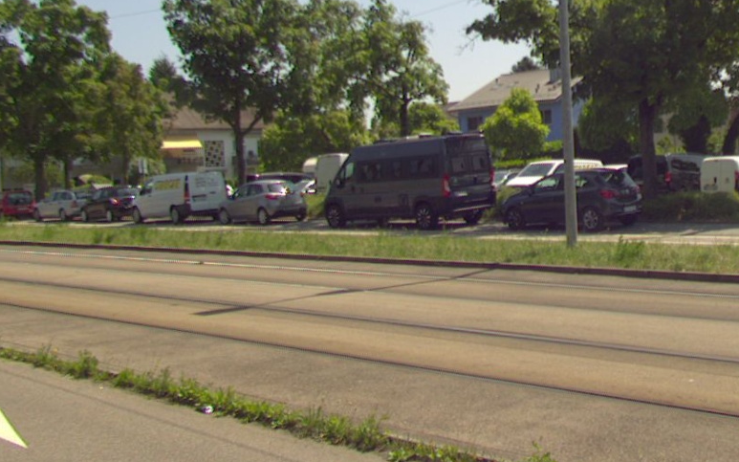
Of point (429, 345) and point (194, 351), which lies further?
point (194, 351)

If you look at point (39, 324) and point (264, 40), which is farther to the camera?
point (264, 40)

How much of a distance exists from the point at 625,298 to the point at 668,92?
13220 mm

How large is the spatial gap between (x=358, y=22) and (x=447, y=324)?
22.2 m

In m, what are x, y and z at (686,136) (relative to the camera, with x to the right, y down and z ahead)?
(15.37, -4.42, 44.46)

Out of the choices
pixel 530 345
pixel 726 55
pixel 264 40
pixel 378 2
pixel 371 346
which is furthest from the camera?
pixel 264 40

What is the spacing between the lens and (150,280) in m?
18.7

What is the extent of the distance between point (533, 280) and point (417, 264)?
3.25 m

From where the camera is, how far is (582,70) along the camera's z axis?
24755 mm

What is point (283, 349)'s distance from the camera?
9.82m

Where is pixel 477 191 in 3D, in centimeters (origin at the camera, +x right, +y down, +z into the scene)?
(310, -109, 2700)

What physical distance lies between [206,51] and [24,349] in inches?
1058

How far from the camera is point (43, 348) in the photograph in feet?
35.6

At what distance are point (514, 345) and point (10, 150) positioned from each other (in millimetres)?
52045

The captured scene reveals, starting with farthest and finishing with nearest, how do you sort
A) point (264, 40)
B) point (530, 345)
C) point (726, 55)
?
point (264, 40) > point (726, 55) > point (530, 345)

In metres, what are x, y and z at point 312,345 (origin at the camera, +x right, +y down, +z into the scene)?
(-0.54, 1.11, 9.84)

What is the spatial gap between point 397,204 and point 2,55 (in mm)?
35965

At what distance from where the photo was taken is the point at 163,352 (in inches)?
397

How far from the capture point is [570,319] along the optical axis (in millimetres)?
10304

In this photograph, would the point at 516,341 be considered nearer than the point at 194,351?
Yes

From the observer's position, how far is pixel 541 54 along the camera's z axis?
27217 millimetres

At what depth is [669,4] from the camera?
24.1 meters

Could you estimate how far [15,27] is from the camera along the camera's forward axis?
53289mm
